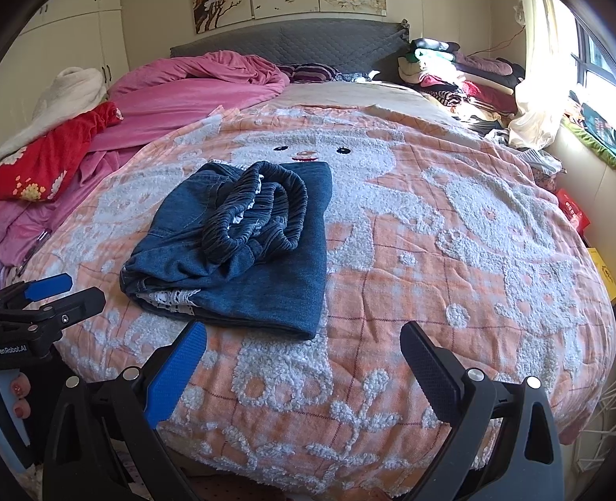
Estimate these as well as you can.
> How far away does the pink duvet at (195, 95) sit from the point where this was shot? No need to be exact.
Approximately 64 cm.
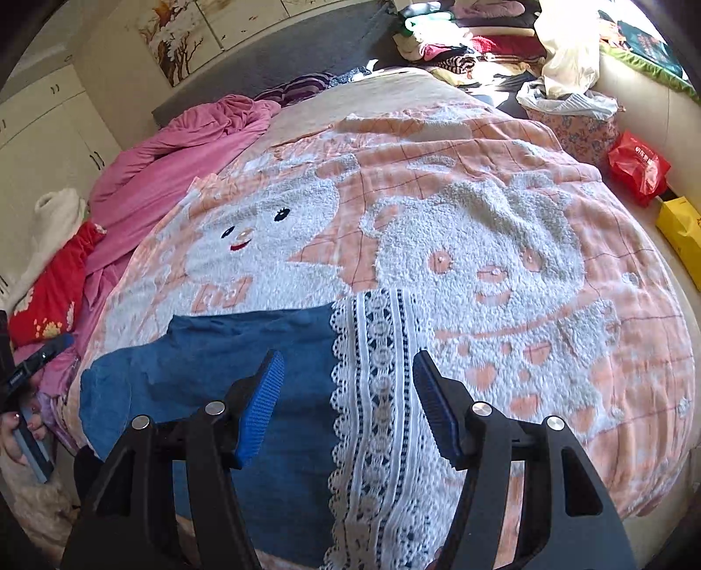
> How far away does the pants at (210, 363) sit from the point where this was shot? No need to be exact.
Approximately 22 cm.
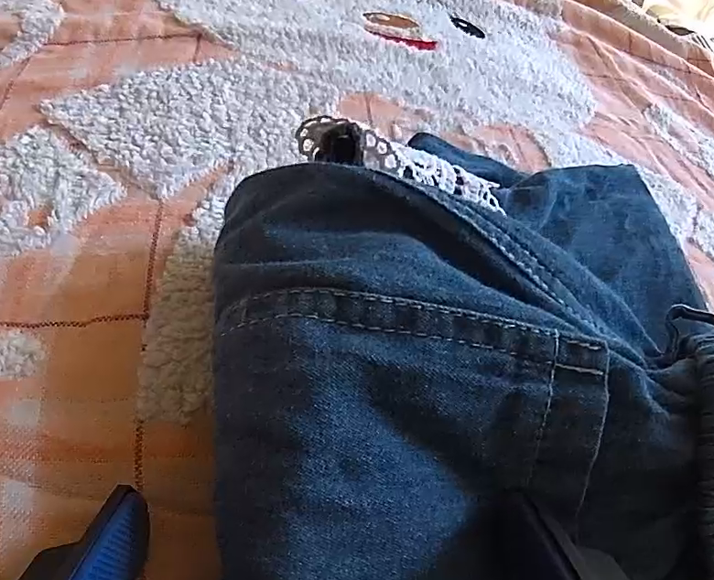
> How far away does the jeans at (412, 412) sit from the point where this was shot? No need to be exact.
Approximately 10 cm.
